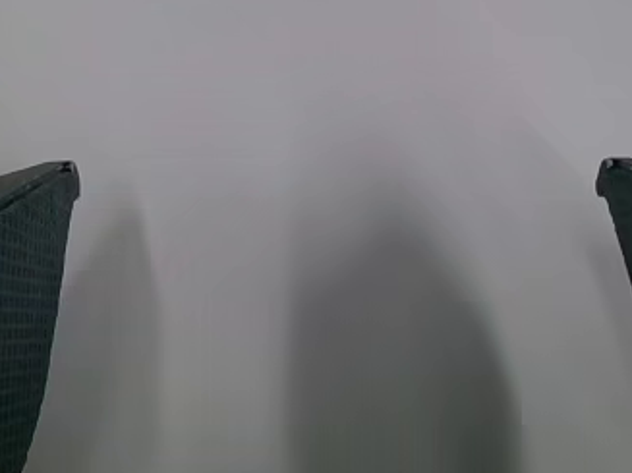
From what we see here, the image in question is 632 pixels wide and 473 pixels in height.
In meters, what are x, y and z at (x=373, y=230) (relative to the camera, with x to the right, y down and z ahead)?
(0.010, -0.001, 0.135)

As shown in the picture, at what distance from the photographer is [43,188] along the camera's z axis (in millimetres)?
87

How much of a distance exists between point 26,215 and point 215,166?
60mm

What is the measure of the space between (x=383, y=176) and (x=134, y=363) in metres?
0.06

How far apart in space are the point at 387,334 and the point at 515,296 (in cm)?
2.4

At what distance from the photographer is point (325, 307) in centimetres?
12.3

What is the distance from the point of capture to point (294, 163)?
0.471 ft

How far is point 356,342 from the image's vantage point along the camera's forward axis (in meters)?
0.12

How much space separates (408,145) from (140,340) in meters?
0.07

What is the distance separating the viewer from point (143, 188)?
0.434ft

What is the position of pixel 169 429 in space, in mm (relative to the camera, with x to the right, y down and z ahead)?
(-20, 26, 105)

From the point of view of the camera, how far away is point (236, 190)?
0.446 feet

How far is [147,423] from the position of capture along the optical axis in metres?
0.10

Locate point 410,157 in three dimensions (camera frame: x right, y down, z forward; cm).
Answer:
(1.8, -1.6, 15.0)

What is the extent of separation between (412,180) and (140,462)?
0.07 m

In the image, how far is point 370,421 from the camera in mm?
113

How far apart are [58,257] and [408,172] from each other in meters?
0.07

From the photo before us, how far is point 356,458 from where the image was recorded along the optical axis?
4.32 inches
